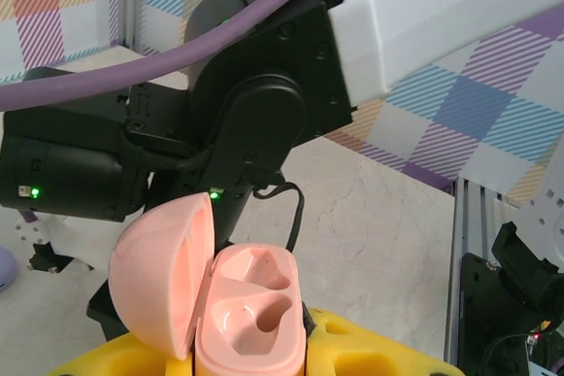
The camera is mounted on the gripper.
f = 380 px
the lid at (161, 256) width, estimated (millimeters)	19
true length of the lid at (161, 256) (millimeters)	29
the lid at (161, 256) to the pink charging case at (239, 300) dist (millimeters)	19
